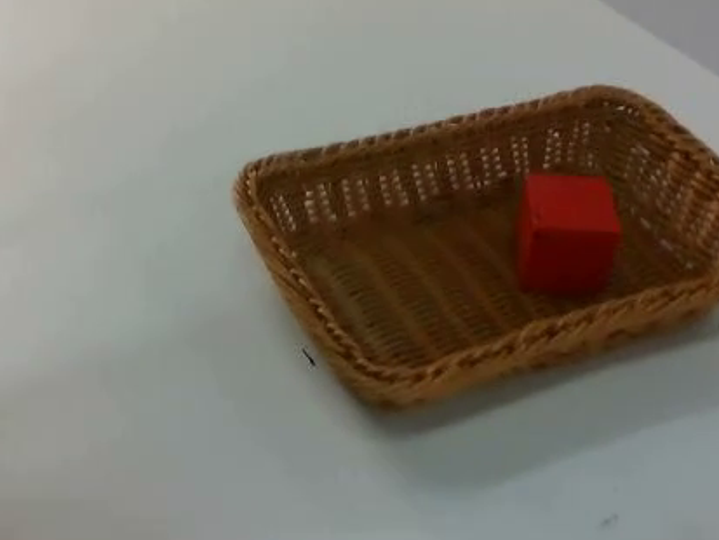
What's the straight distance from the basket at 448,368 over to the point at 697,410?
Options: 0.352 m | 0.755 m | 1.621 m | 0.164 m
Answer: 0.164 m
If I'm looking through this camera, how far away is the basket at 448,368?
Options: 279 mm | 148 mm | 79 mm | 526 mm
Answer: 526 mm
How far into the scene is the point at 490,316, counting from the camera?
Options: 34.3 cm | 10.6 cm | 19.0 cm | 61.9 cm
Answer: 61.9 cm
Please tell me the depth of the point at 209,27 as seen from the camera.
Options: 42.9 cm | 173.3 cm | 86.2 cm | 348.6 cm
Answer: 86.2 cm
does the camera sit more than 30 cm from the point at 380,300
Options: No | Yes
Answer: Yes
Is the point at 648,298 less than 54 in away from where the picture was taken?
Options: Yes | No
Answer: Yes
